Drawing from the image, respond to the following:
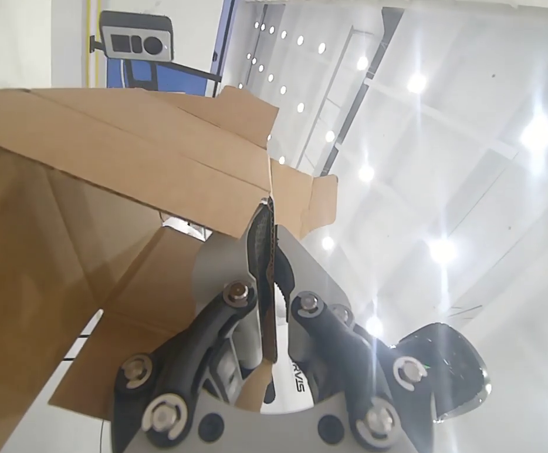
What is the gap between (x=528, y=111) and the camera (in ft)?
11.495

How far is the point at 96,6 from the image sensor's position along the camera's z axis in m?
2.197

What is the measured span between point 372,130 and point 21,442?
5830mm

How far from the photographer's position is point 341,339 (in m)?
0.078

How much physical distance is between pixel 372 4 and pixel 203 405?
6776 mm

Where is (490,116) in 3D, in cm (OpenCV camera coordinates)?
(306.7, -156.2, 384.8)

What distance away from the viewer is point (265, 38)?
751.8 cm

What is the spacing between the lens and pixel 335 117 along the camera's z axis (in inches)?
232.61

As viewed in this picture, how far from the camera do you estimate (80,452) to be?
1.332ft

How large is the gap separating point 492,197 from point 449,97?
5.518 feet

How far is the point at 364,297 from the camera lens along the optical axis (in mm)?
5437

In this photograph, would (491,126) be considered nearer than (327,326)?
No

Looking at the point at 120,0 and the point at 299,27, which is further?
the point at 299,27

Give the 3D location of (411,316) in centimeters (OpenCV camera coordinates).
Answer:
(235.8, 154.3, 476.2)

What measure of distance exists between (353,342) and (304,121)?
695.6cm

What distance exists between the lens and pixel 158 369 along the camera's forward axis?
2.83 inches

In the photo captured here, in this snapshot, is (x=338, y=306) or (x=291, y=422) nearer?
(x=291, y=422)
